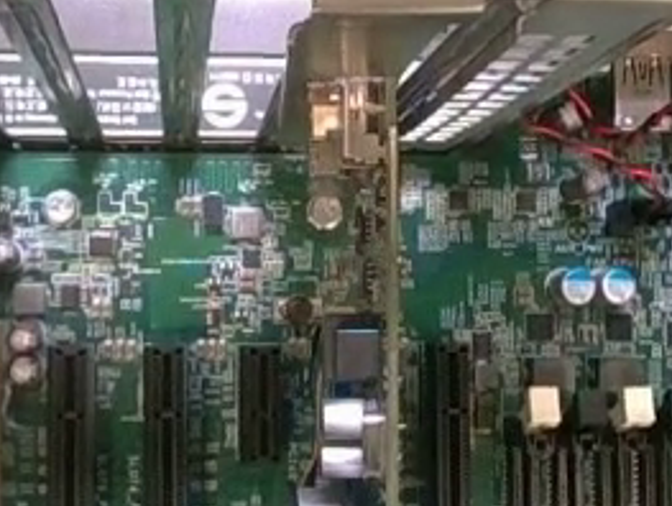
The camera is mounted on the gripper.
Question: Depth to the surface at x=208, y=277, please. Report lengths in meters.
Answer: 0.224

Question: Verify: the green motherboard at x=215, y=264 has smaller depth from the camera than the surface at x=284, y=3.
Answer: no

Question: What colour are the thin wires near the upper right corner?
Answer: The wires there are mostly red.

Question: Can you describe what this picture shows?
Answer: It shows the inside of a computer, with a circuit board full of small components, several dark expansion slots, an upright card plugged in, and a metal case edge along the top.

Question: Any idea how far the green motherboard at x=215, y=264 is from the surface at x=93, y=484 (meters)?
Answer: 0.055

